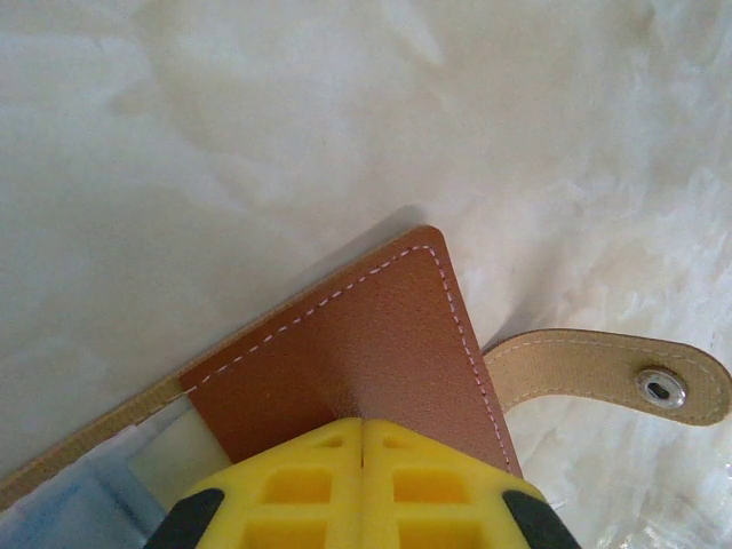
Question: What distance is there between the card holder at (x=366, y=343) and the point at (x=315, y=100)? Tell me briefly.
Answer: Just about 4.7 cm.

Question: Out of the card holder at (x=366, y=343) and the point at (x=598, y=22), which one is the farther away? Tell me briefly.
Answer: the point at (x=598, y=22)

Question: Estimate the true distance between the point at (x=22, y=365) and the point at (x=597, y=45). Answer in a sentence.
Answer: I get 14.7 cm.

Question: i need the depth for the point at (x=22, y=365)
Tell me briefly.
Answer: About 6.4 cm from the camera.

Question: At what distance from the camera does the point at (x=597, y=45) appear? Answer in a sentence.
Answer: It's 12.0 cm away.

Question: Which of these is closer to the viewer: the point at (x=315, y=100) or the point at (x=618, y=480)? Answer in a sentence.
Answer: That's the point at (x=315, y=100).

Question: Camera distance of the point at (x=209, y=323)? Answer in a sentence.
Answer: It's roughly 7.7 cm from the lens.

